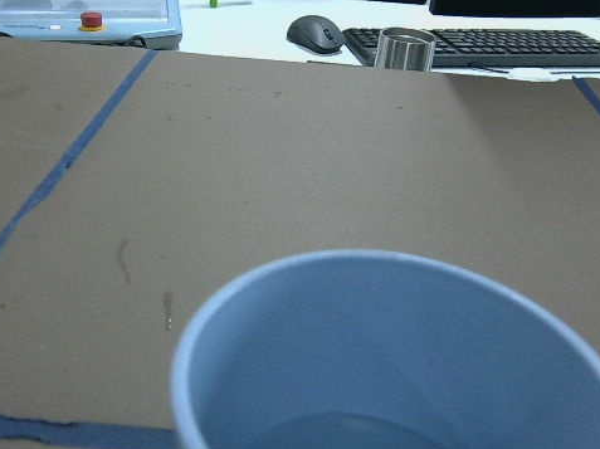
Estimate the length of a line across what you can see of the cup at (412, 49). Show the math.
Actual size: about 5.4 cm
Edges: (378, 46), (433, 51)
Apparent size = sqrt((433 - 378)^2 + (51 - 46)^2) = 55 px
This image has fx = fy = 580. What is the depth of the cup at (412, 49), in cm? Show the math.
Depth = focal length * actual size / apparent size = 580 * 5.4 / 55 = 56.9 cm
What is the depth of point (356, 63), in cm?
86.8
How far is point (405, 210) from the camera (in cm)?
34.7
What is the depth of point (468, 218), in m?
0.344
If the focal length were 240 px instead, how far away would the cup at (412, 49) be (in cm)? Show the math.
Depth = focal length * actual size / apparent size = 240 * 5.4 / 55 = 23.6 cm
